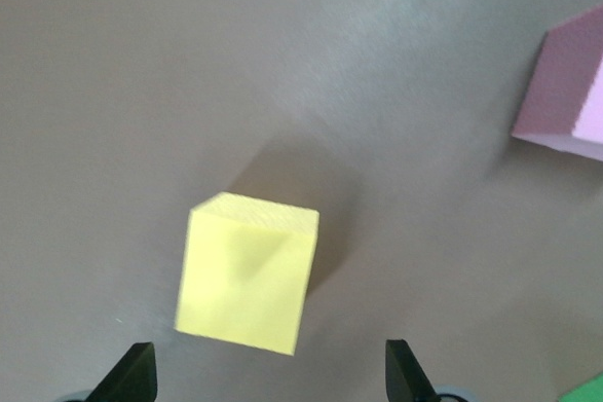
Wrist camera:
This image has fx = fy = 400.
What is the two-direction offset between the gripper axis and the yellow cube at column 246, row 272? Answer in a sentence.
It's 1.4cm left and 2.3cm up.
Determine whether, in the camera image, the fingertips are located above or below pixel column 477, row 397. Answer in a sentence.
The fingertips appear above pixel column 477, row 397 in the camera image.
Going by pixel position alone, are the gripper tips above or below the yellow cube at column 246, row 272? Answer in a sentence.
The gripper tips appear below the yellow cube at column 246, row 272 in the image.
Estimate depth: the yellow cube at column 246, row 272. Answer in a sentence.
The depth is 19.2cm.
